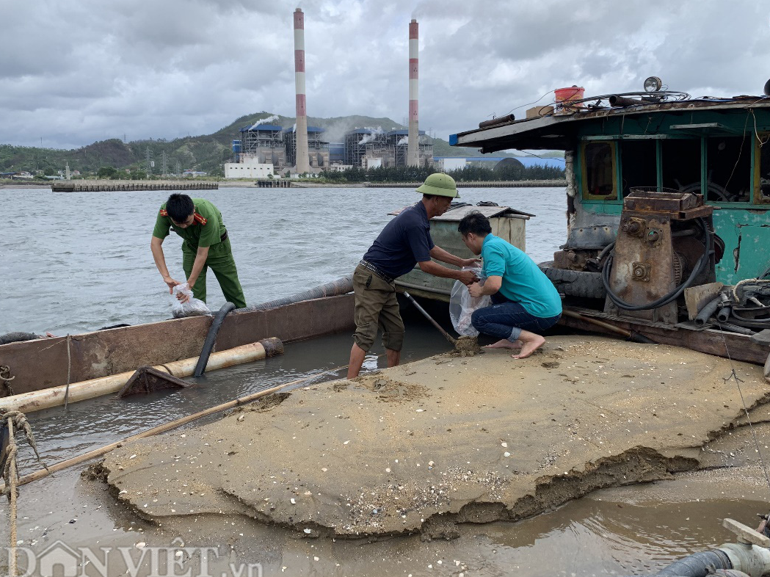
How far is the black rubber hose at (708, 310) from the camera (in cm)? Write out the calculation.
Endpoints: (721, 295), (696, 324)
Real span: about 36.3 cm
Apparent span = sqrt((721 - 696)^2 + (324 - 295)^2) = 38 px
Focal length: about 630 px
Depth = focal length * real span / apparent span = 630 * 36.3 / 38 = 601.8 cm
